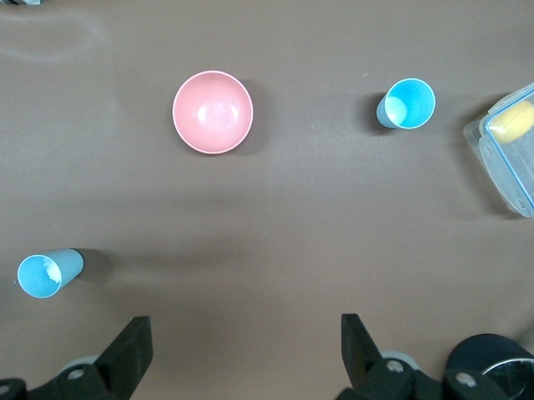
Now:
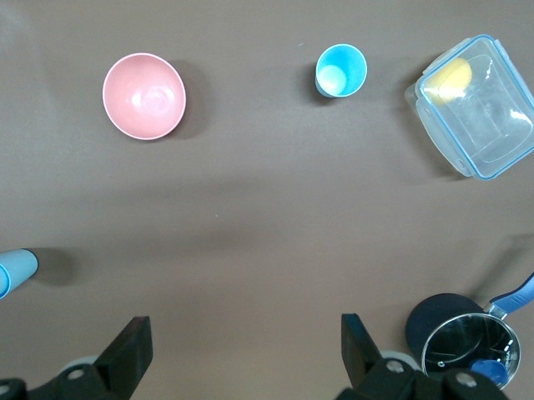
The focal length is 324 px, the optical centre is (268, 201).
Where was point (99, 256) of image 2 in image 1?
[144, 263]
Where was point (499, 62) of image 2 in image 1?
out of view
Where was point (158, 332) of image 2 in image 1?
[193, 345]
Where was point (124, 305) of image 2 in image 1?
[162, 315]
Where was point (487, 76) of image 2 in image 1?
out of view
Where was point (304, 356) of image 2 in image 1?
[338, 384]
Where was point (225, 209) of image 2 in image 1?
[275, 228]
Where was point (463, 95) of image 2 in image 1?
[528, 137]
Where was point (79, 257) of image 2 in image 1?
[124, 262]
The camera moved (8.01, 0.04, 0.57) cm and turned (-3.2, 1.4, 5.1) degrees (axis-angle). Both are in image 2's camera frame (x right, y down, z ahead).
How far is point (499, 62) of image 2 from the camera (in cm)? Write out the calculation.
Match in image 1: out of view, so can't triangulate
Depth by eye ≈ 49.7 cm
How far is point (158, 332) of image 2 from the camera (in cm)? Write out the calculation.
Match in image 1: (193, 345)
Lens distortion: small
Without the rotation = (193, 345) rotated by (3.2, -1.4, -5.1) degrees = (199, 331)
Shift in x = 199 − 158 = 41 px
Pixels from centre = 199 − 268 = -69 px
Depth = (focal length × move right − pixels from centre × move ahead) / shift = (324 × 8.01 − (-69) × 0.57) / 41 = (2595.24 − (-39.33)) / 41 = 2634.57 / 41 = 64.3 cm
